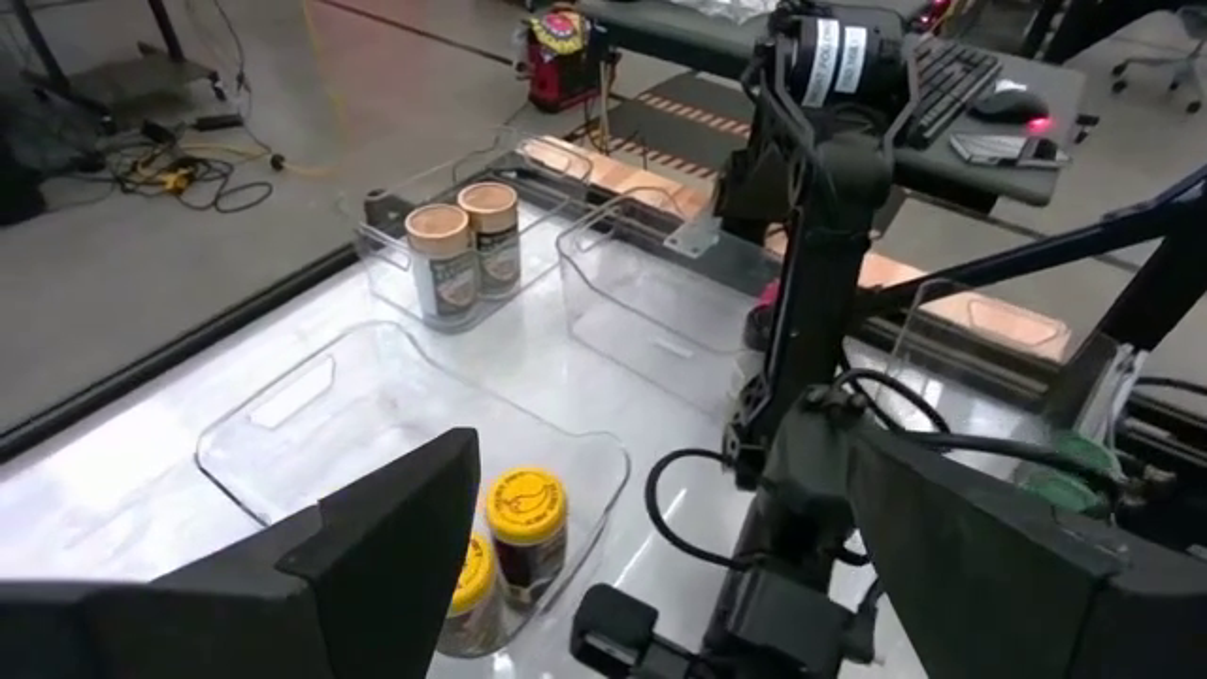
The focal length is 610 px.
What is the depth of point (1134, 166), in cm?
286.0
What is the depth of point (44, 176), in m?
2.37
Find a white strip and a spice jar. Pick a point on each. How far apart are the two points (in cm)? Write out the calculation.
White strip: pixel (853, 34), depth ~ 35.7 cm
Spice jar: pixel (525, 498), depth ~ 36.8 cm
Difference across the image ~ 33.7 cm
Depth difference = 36.8 - 35.7 = 1.1 cm
Total distance = sqrt(difference across the image**2 + depth difference**2) = sqrt(33.7**2 + 1.1**2) = 33.7 cm
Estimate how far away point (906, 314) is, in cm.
67.1
